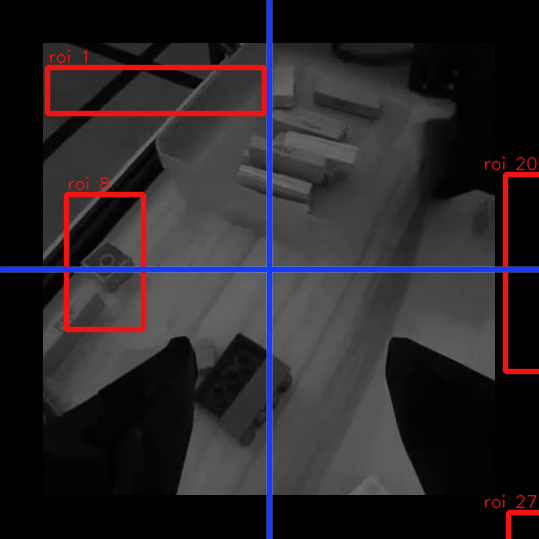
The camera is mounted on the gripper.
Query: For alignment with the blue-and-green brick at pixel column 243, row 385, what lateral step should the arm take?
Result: Left by 0.02 meters
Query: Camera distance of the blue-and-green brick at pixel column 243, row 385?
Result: 0.32 meters
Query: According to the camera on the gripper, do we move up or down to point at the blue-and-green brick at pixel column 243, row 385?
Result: Down
